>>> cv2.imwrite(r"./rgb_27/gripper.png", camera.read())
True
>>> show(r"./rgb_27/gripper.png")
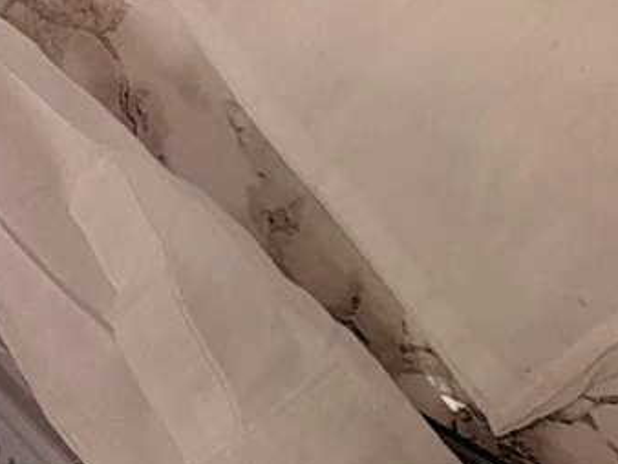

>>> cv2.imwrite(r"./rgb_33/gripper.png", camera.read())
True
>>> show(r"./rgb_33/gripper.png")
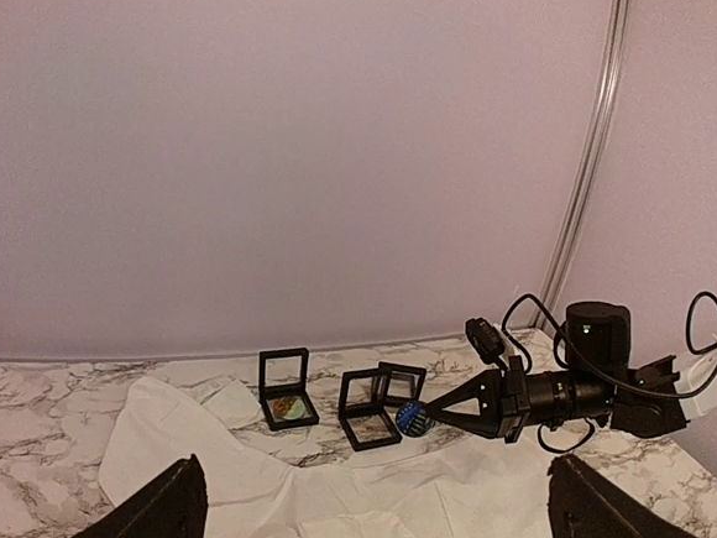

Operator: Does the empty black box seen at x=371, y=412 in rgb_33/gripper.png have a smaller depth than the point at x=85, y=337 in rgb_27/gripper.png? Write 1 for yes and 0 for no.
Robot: 0
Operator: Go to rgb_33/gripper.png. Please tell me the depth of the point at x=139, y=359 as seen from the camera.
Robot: approximately 60.0 centimetres
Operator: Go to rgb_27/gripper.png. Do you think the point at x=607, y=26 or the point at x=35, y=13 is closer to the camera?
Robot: the point at x=607, y=26
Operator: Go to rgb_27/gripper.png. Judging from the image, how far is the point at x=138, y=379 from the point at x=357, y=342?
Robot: approximately 7.0 centimetres
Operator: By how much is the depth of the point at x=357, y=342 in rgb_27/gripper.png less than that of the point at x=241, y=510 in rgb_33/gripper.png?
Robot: 22.3 centimetres
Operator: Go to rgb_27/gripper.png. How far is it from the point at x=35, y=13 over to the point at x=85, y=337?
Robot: approximately 14.1 centimetres
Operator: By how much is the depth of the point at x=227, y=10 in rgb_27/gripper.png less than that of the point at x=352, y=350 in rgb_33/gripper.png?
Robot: 54.5 centimetres
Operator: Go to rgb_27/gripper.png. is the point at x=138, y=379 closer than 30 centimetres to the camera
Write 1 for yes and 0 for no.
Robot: 1
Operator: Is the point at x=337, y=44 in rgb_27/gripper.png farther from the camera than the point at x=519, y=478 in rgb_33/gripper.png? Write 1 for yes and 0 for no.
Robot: 0
